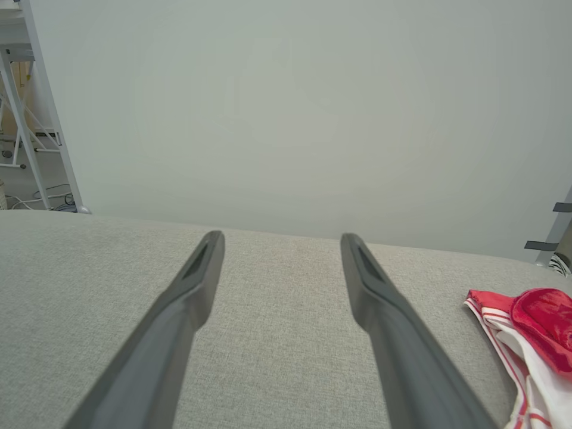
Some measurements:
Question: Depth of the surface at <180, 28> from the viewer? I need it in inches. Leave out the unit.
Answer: 22.7

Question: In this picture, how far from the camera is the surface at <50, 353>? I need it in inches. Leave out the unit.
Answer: 9.8

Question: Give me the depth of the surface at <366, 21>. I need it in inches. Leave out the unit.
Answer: 20.5

